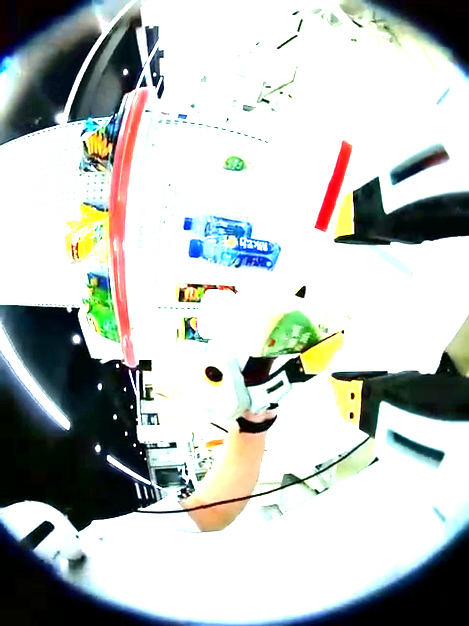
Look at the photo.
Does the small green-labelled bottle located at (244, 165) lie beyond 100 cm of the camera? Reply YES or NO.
NO.

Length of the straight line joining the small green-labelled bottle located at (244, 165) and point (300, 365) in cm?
52.4 cm.

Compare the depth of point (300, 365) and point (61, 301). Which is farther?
Point (61, 301).

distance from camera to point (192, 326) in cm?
52.3 cm.

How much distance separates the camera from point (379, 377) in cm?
6.4 cm.

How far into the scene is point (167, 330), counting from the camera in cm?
327.2 cm.

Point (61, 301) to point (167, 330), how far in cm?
270.1 cm.

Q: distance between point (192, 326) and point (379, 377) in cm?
48.9 cm.

